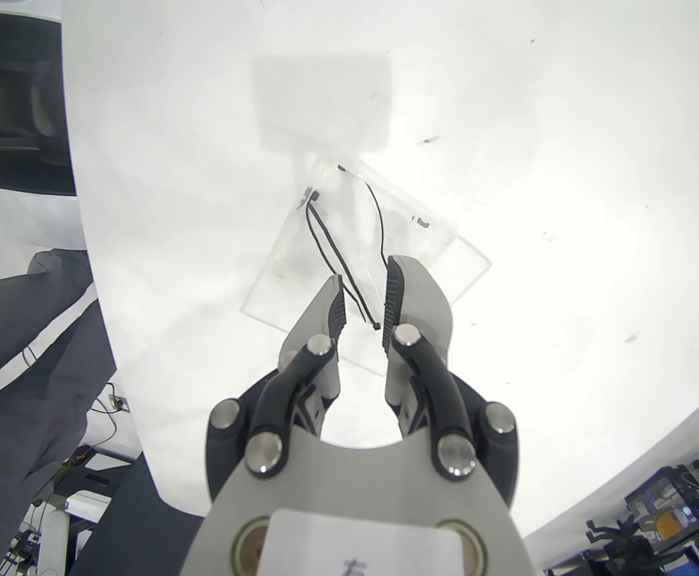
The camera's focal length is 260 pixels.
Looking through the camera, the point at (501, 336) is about 20.1 cm away.
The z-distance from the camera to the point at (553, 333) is 20.0 cm.
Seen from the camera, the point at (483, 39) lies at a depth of 11.6 cm.
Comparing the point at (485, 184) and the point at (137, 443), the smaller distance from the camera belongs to the point at (485, 184).
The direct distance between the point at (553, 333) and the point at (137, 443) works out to 206.0 cm.
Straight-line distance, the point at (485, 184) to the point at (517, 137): 2.7 cm.
